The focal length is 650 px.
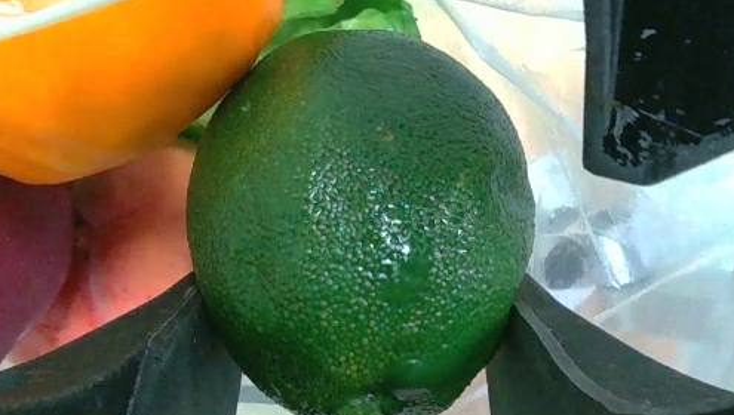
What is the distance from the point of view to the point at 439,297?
9.6cm

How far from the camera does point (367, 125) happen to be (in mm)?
98

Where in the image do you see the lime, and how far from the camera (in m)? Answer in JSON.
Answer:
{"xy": [361, 196], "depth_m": 0.095}

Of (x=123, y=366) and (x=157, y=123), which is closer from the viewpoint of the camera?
(x=123, y=366)

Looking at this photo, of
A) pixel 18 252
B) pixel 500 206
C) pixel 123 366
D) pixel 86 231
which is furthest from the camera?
pixel 86 231

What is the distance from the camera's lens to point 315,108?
0.327ft

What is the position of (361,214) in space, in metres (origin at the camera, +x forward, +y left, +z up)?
(0.094, 0.001, -0.001)

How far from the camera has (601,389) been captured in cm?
7.2

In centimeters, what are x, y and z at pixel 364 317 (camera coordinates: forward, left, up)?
(9.4, 0.0, -1.6)

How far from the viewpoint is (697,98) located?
0.09m

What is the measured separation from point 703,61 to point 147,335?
0.09m

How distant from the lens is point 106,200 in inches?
6.08

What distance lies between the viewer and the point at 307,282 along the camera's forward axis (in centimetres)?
9.4

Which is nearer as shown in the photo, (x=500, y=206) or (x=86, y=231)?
(x=500, y=206)

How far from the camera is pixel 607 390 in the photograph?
70 millimetres

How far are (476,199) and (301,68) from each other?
0.04 meters

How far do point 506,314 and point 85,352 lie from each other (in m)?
0.06

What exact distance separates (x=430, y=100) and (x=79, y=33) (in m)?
0.06
